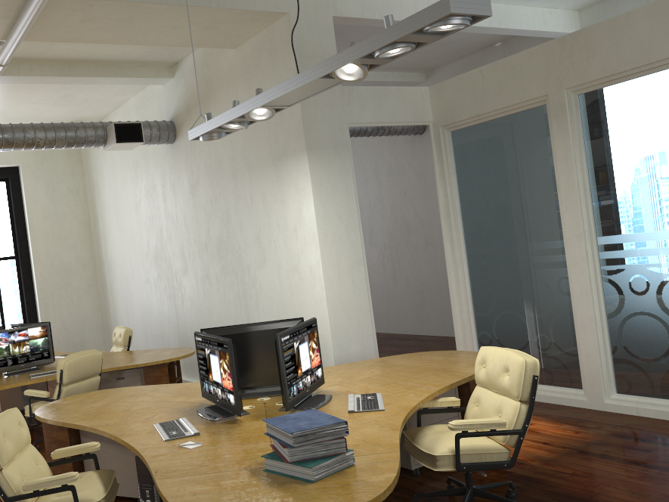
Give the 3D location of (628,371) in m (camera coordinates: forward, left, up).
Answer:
(6.54, -2.55, -1.07)

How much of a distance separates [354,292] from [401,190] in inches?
226

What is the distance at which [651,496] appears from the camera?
4.65m

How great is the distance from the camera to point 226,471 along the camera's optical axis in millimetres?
3377

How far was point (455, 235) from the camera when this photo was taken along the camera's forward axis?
306 inches

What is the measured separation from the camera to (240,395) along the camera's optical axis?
4363mm

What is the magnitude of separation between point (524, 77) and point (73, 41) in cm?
439

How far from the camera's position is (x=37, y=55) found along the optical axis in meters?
7.35

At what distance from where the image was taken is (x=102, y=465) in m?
5.06

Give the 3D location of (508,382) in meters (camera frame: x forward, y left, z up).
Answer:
(4.37, -1.04, -0.80)

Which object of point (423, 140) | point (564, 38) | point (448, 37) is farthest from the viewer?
point (423, 140)

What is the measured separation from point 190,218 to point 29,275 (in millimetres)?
4579

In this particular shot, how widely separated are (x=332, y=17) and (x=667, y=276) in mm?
3894

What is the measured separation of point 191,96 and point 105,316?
5.34 metres

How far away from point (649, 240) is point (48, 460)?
5.35 meters

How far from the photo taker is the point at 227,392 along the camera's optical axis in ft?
14.6

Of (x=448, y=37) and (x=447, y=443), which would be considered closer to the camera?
(x=447, y=443)

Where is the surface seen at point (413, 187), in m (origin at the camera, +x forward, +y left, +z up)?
(12.17, -1.34, 1.10)

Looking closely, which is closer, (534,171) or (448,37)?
(534,171)

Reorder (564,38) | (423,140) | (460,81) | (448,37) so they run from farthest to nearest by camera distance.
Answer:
1. (423,140)
2. (448,37)
3. (460,81)
4. (564,38)

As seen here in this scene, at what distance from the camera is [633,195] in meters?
6.33

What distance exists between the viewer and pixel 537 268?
711 cm

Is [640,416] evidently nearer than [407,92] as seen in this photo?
Yes
